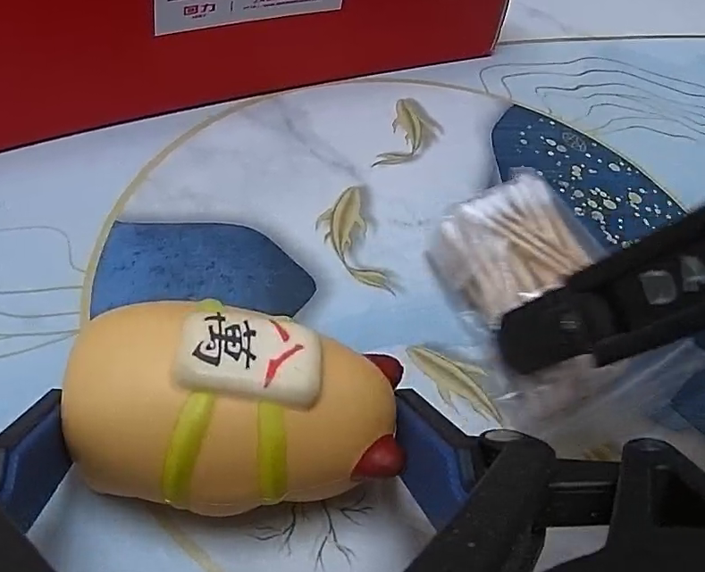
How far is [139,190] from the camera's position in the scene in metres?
0.23

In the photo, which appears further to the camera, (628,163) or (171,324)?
(628,163)

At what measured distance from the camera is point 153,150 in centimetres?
24.5

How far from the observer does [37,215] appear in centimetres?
21.4

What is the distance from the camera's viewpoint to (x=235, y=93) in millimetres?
271

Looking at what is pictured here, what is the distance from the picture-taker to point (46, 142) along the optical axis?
0.24 m

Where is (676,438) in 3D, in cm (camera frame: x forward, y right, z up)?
(19.4, 10.6, -4.9)

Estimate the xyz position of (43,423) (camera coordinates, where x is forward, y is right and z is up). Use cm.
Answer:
(11.7, -5.9, -2.8)

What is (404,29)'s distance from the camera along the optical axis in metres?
0.29

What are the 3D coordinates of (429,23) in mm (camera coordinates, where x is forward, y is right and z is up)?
(295, 39, 121)

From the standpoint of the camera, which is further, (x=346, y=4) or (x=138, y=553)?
(x=346, y=4)

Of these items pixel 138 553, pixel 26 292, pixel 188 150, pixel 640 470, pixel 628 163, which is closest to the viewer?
pixel 640 470

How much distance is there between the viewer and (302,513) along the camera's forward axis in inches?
6.38

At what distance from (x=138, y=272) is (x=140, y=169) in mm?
52

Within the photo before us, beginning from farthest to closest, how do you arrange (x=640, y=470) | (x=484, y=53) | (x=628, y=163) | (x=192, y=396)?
(x=484, y=53) > (x=628, y=163) > (x=192, y=396) > (x=640, y=470)

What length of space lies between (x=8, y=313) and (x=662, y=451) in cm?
17.9

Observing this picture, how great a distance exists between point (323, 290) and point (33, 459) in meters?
0.12

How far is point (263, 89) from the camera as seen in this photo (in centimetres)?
27.7

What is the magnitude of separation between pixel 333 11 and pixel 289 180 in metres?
0.08

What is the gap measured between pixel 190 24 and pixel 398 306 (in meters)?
0.13

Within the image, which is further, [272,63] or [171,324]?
[272,63]

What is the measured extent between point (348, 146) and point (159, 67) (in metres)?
0.08

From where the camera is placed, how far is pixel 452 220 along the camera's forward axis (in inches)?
8.09
